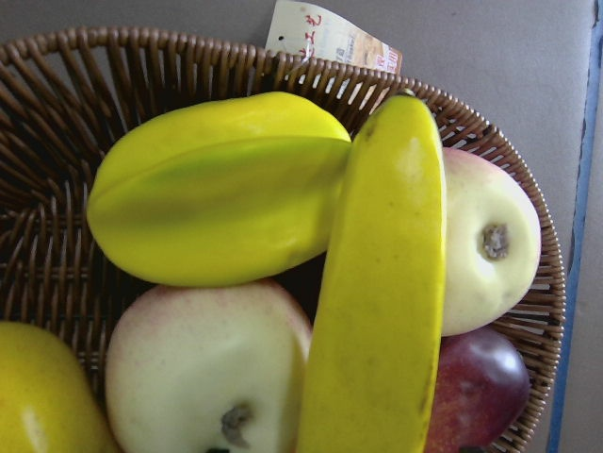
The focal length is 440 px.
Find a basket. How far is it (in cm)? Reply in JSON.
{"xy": [78, 87], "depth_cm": 16.0}
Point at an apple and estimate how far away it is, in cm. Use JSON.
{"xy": [493, 224], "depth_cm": 16.4}
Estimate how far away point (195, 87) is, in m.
0.17
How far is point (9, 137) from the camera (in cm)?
15.9
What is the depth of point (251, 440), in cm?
14.3
